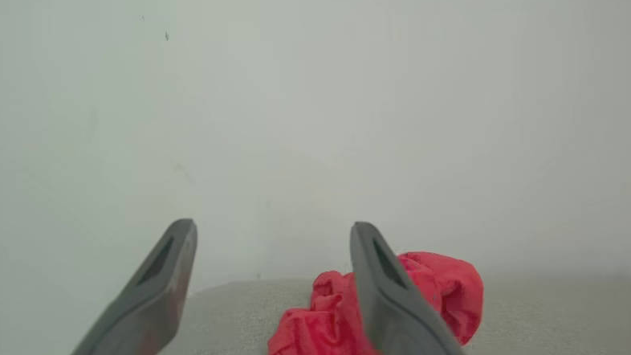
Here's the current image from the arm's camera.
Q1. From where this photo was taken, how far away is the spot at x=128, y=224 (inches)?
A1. 21.5 in

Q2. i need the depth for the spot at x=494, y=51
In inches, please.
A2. 22.8 in

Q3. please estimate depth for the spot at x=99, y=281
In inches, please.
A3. 22.3 in

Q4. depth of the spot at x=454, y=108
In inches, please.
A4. 23.5 in

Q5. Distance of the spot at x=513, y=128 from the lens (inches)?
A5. 24.8 in

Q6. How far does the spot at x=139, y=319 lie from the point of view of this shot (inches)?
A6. 2.9 in

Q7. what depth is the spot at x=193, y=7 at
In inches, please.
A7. 18.6 in

